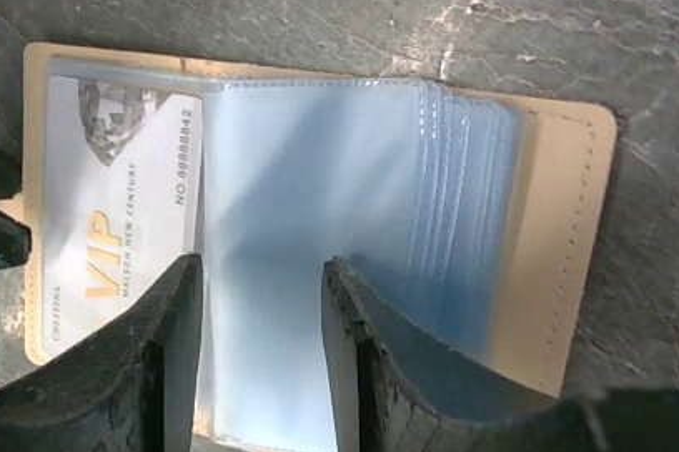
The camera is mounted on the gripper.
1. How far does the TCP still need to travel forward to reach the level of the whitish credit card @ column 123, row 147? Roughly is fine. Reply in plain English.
Roughly 5 centimeters.
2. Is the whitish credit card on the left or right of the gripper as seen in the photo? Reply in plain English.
Left, I think.
